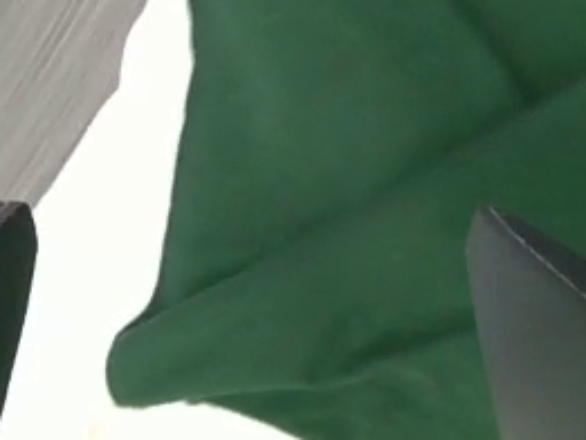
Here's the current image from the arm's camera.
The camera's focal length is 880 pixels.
**Question:** How far does pixel x=144, y=16 sit from pixel x=530, y=371? [cm]
**Answer:** 28.7 centimeters

**Question:** Pixel x=248, y=185 and pixel x=360, y=349: distance? [cm]
**Answer:** 7.7 centimeters

**Question:** What's the 3D distance pixel x=16, y=275 to pixel x=270, y=37? [cm]
**Answer:** 20.2 centimeters

**Question:** How far away from the viewer does pixel x=530, y=371 sit? [cm]
**Answer:** 12.1 centimeters

**Question:** Check the photo: how much farther is pixel x=270, y=37 than pixel x=16, y=275? [cm]
**Answer:** 18.3 centimeters

**Question:** Which is at a greater distance from the camera, pixel x=144, y=16 or pixel x=360, y=349?
**Answer:** Pixel x=144, y=16

**Question:** Say the depth of pixel x=277, y=108. [cm]
**Answer:** 32.8 centimeters

**Question:** How much distance separates the camera from pixel x=248, y=185? [cm]
**Answer:** 34.1 centimeters

